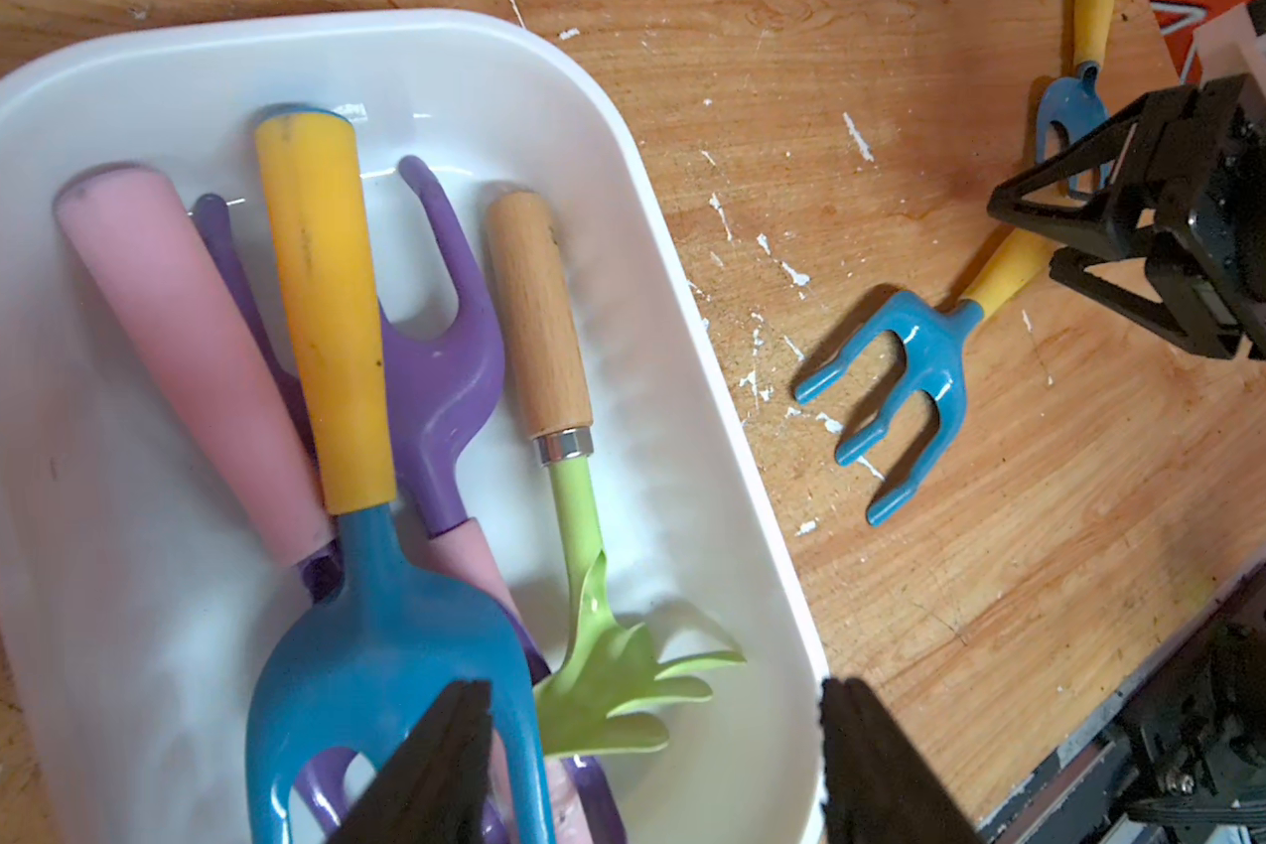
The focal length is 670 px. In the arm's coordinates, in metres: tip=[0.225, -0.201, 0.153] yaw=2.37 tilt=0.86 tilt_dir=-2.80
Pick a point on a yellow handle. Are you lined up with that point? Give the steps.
Yellow handle: pixel (309, 145)
Going straight down, the gripper lands at: (488, 633)
Error right in the picture ≈ -0.056 m
Error up in the picture ≈ 0.116 m
Picture right, in the arm's axes = (cos(yaw), sin(yaw)) = (cos(2.37), sin(2.37)) = (-0.717, 0.697)
Picture up, in the arm's axes = (-sin(yaw), cos(yaw)) = (-0.697, -0.717)
Move = error right × picture right + error up × picture up = -0.056 × (-0.717, 0.697) + 0.116 × (-0.697, -0.717) = (-0.041, -0.122) m
New position = tip + move = (0.225, -0.201) + (-0.041, -0.122) = (0.184, -0.323) m
Length of the move = √((-0.041)² + (-0.122)²) = 0.129 m
Lined up (within 0.02 m)? 0.129 ≥ 0.02, so no
